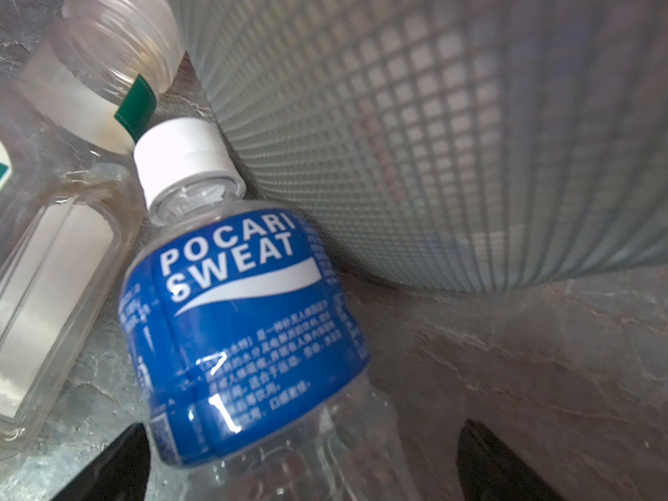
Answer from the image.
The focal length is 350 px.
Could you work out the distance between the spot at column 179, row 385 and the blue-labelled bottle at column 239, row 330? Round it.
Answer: 0.02 m
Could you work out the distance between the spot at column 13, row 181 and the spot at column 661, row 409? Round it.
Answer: 0.24 m
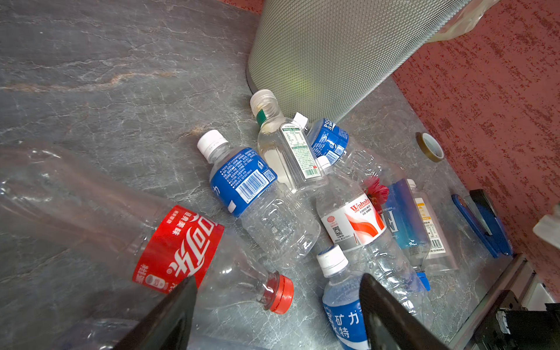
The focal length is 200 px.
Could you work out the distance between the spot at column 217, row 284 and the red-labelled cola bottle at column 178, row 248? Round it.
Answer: 0.04 m
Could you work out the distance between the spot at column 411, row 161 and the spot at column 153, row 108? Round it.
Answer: 0.57 m
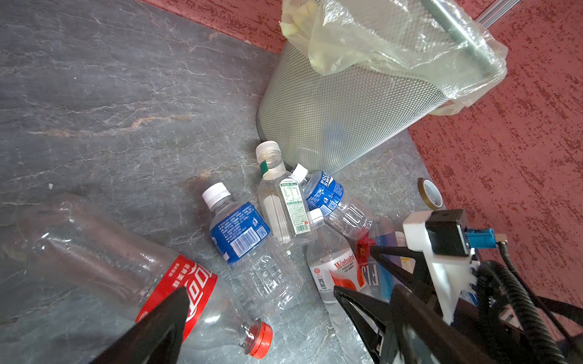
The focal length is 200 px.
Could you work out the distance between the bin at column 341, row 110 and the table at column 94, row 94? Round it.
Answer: 0.33 m
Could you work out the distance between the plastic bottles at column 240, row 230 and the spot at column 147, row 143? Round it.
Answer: 0.18 m
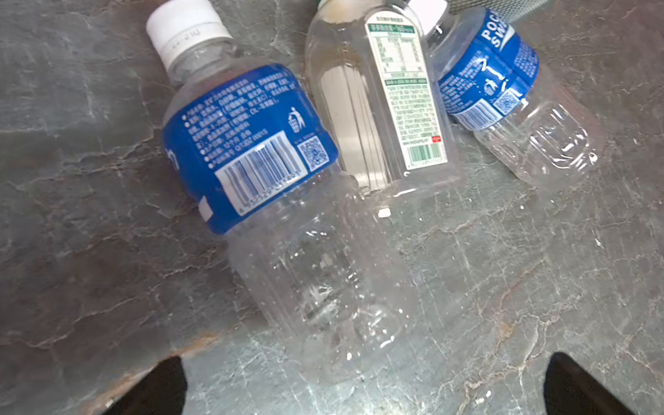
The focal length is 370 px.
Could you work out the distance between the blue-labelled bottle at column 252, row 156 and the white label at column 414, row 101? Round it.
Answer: 0.09 m
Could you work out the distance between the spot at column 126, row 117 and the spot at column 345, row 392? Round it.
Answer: 0.17 m
